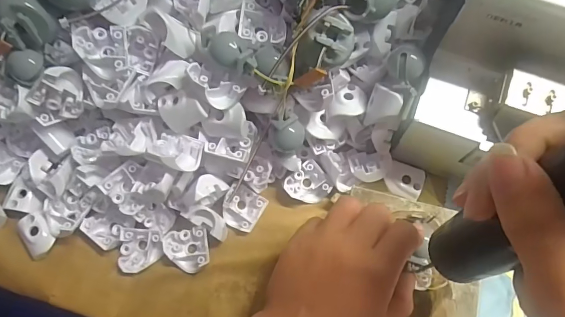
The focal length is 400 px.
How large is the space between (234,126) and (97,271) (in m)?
0.15

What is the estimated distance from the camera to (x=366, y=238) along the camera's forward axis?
9.14 inches

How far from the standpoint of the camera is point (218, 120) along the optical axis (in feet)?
0.91

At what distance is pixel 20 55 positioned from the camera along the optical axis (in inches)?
10.71

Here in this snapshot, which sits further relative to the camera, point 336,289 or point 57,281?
point 57,281

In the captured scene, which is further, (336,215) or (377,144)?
(377,144)

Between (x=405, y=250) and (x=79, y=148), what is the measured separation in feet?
0.79

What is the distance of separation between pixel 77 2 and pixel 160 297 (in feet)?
0.69

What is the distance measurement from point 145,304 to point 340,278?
16.1 cm

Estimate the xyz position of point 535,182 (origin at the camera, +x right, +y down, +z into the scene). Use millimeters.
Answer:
(83, 8, 128)

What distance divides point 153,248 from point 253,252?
0.07m

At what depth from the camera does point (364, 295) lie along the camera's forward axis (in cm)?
21.5

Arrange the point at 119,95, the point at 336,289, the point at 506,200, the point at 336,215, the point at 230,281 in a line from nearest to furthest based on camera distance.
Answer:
the point at 506,200 → the point at 336,289 → the point at 336,215 → the point at 119,95 → the point at 230,281

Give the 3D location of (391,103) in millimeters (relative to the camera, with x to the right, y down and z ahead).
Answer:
(76, -38, 276)

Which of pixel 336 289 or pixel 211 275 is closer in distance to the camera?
pixel 336 289

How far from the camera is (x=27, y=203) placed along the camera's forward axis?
0.31m

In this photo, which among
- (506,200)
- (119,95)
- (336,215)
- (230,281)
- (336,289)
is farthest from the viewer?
(230,281)

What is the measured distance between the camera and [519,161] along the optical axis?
0.13 m

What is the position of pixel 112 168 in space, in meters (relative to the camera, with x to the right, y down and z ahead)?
(-0.121, 0.007, 0.291)

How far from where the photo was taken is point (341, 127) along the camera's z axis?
12.26 inches

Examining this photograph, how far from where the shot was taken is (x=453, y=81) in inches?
11.09

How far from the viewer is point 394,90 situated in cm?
27.4

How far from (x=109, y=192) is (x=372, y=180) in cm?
19.4
